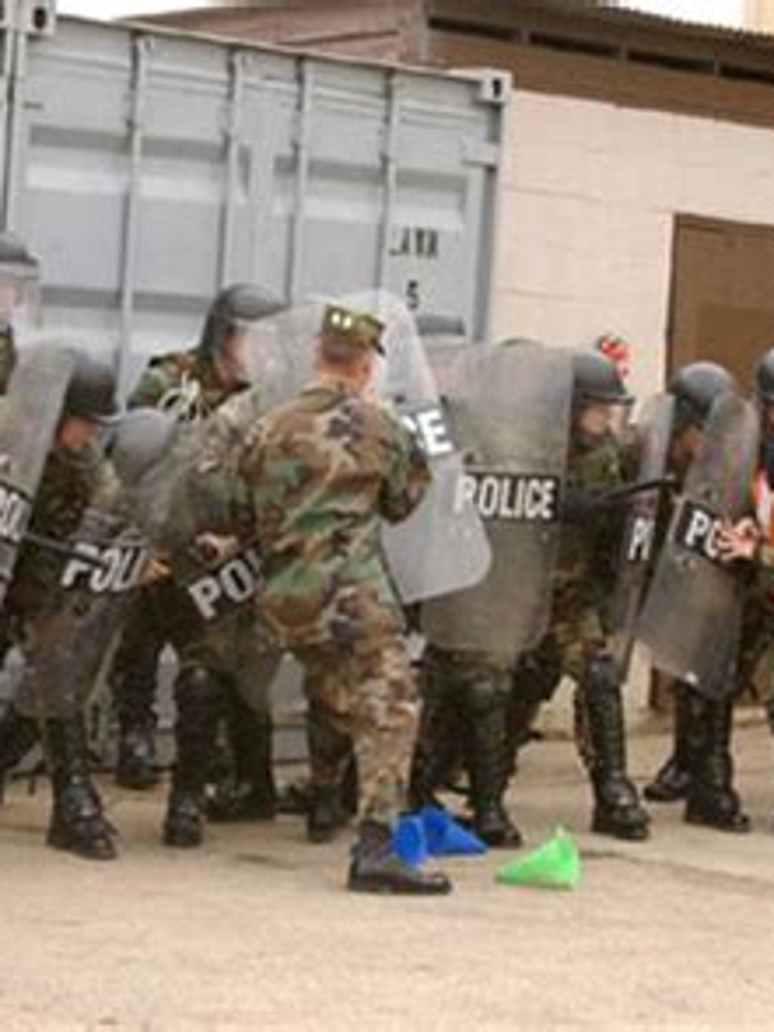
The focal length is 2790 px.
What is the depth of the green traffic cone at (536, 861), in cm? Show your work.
Edge pixels: (500, 883), (572, 836)
Actual span ≈ 25.3 cm
Span in pixels = √((572 - 500)² + (883 - 836)²) = 86 px
Depth = focal length × actual span / span in pixels = 2790 × 25.3 / 86 = 820.8 cm
